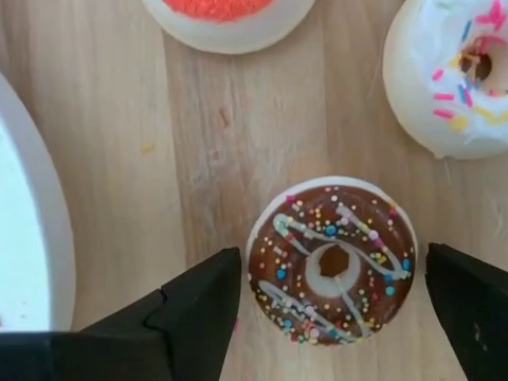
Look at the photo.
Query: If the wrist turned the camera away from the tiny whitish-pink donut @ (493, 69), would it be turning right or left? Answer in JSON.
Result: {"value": "left"}
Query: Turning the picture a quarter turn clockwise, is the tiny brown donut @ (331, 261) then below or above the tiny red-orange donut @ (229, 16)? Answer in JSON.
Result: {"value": "below"}
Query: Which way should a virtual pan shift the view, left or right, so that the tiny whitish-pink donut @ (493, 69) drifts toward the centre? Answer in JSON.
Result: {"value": "right"}
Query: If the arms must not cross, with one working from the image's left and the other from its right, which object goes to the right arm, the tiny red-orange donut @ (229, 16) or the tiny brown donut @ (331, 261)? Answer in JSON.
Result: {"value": "the tiny brown donut"}
